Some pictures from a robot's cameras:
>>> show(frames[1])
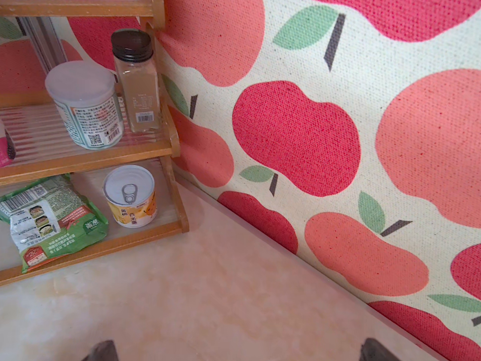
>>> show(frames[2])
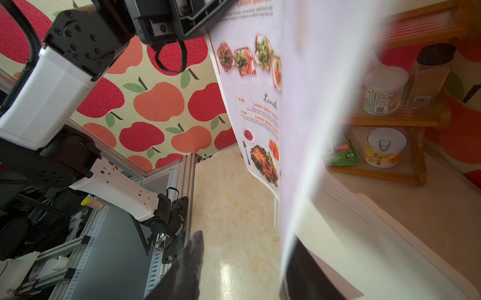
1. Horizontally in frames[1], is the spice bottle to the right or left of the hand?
left
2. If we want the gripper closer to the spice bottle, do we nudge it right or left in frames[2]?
right
